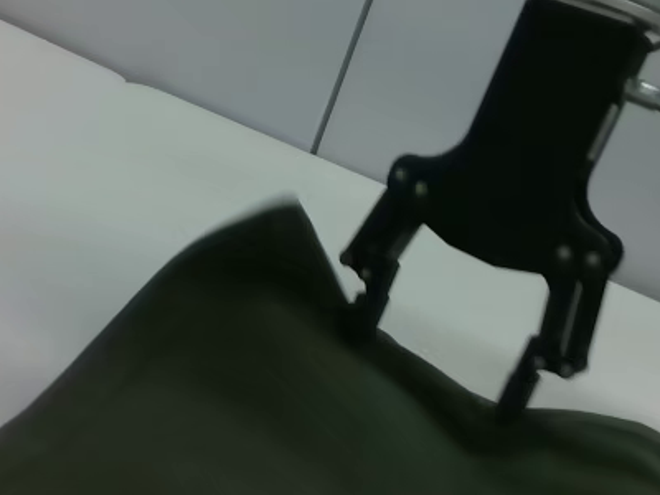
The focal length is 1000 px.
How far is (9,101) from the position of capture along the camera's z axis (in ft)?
2.36

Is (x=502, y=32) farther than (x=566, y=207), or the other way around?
(x=502, y=32)

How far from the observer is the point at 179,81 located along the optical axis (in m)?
0.90

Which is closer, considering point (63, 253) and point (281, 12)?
point (63, 253)

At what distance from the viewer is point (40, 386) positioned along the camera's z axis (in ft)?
1.30

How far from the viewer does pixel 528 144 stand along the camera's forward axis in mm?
377

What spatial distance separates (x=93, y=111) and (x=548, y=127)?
48.1 cm

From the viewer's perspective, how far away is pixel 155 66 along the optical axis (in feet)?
2.97

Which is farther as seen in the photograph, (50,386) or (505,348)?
(505,348)

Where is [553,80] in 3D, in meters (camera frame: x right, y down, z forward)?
(0.079, -0.060, 0.368)

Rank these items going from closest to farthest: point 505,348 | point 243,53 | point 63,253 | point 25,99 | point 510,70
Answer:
point 510,70
point 63,253
point 505,348
point 25,99
point 243,53

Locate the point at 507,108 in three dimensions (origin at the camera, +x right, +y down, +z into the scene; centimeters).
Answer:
(6.5, -5.2, 37.7)

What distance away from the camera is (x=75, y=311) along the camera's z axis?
1.525ft

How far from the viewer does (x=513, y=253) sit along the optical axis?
388 mm

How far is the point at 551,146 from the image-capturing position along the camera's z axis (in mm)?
374

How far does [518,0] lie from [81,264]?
0.44 m

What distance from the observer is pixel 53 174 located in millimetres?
616

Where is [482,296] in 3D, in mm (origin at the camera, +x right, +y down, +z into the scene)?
(102, 33, 691)

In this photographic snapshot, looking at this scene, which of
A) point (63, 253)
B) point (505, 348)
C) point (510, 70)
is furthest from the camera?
point (505, 348)

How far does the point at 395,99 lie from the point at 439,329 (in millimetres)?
295

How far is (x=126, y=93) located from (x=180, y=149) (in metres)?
0.13

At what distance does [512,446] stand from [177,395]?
0.463ft

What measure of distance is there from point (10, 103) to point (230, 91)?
225 mm
